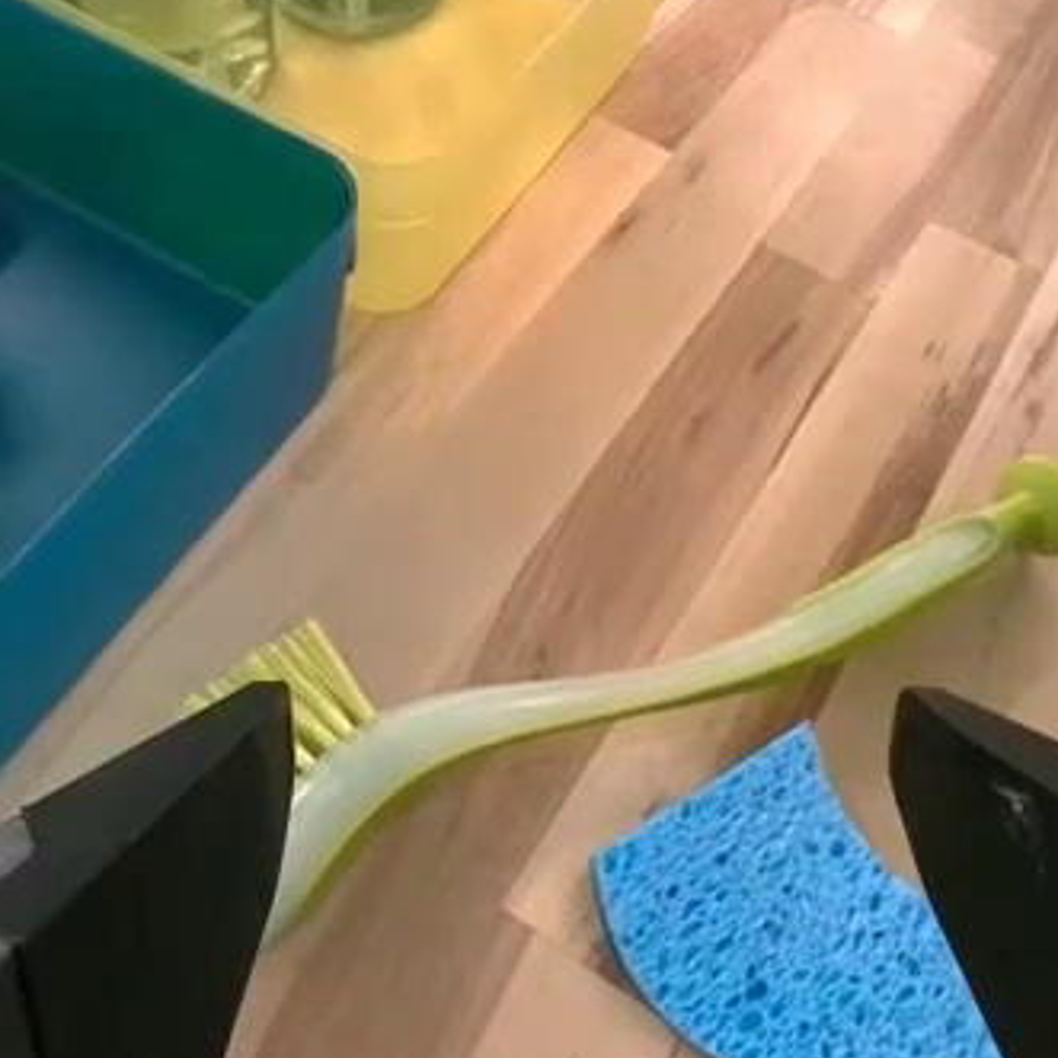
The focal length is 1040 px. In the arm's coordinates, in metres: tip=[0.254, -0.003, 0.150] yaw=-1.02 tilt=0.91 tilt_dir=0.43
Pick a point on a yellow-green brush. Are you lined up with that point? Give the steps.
Yellow-green brush: pixel (704, 669)
Spot straight below the gripper: (463, 986)
Error right in the image ~ 0.059 m
Error up in the image ~ 0.077 m
Image right, in the arm's axes = (cos(yaw), sin(yaw)) = (cos(-1.02), sin(-1.02)) = (0.523, -0.852)
Image up, in the arm's axes = (-sin(yaw), cos(yaw)) = (0.852, 0.523)
Move = error right * image right + error up * image up = 0.059 * (0.523, -0.852) + 0.077 * (0.852, 0.523) = (0.096, -0.010) m
Goal = tip + move = (0.254, -0.003) + (0.096, -0.010) = (0.350, -0.013) m
Length of the move = sqrt(0.096**2 + (-0.010)**2) = 0.097 m
Lined up (within 0.02 m)? 0.097 >= 0.02, so no
